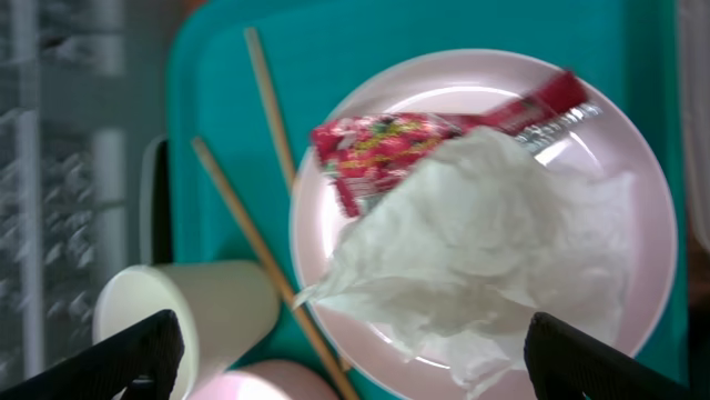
**To reach the plate at 459,81, which vertical direction in the picture must the white napkin at 419,267 travel?**
up

**Quick check: does the plate at 459,81 need to move right to match the stationary gripper's horizontal position? Write 1 for yes and 0 for no.**
0

**In the direction the gripper is pointing, would moving 10 centimeters leave the fingertips short of the white napkin at 419,267? Write 1 for yes and 0 for no.**
0

**is the white napkin at 419,267 left of the gripper? Write 1 for yes and 0 for no.**
0

